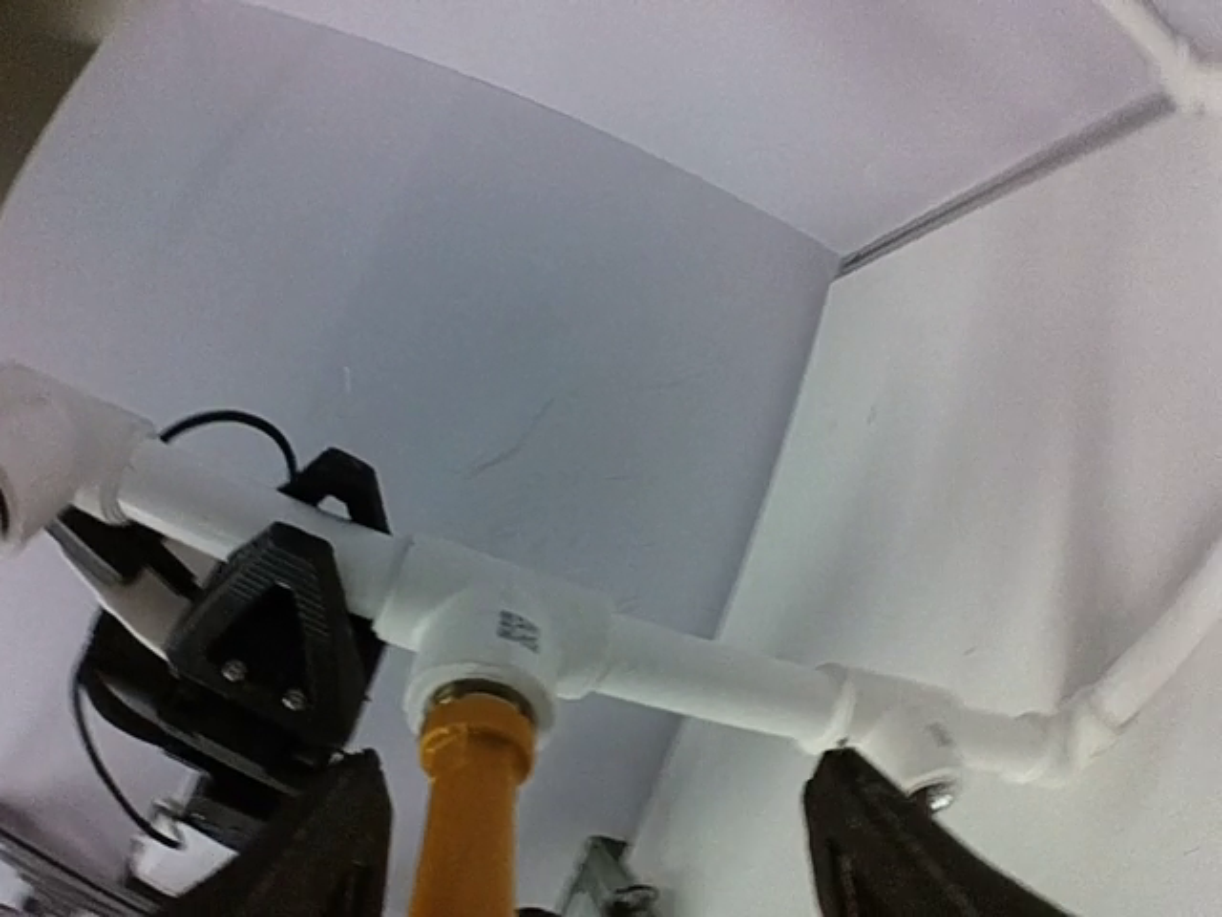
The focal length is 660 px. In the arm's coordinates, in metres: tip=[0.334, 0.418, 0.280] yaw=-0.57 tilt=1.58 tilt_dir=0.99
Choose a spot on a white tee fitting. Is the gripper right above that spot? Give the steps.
White tee fitting: at (501, 640)
Where the gripper would land: (1221, 856)
Error right in the picture ~ -0.031 m
Error up in the picture ~ 0.059 m
Picture right, in the arm's axes = (cos(yaw), sin(yaw)) = (cos(-0.57), sin(-0.57)) = (0.842, -0.540)
Picture up, in the arm's axes = (-sin(yaw), cos(yaw)) = (0.540, 0.842)
Move = error right * picture right + error up * picture up = -0.031 * (0.842, -0.540) + 0.059 * (0.540, 0.842) = (0.006, 0.066) m
Goal = tip + move = (0.334, 0.418) + (0.006, 0.066) = (0.340, 0.484) m
Length of the move = sqrt(0.006**2 + 0.066**2) = 0.066 m
Lined up (within 0.02 m)? 0.066 >= 0.02, so no
